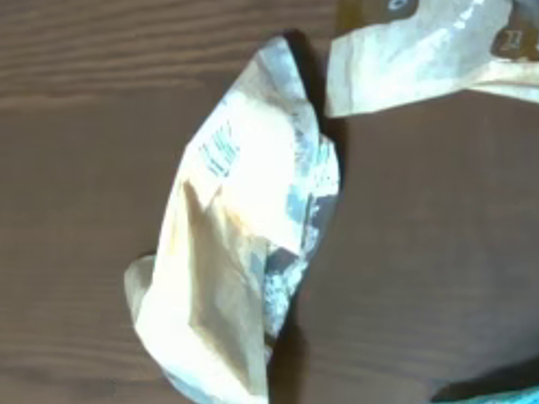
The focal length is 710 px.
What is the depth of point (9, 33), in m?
0.525
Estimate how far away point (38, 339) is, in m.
0.502
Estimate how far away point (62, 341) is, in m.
0.493
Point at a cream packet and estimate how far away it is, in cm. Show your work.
Position in the image: (252, 202)
Endpoints: (167, 211), (316, 247)
Apparent size = √((316 - 167)² + (247 - 211)²) = 153 px
Actual size ≈ 8.7 cm
Depth = focal length × actual size / apparent size = 710 × 8.7 / 153 = 40.4 cm
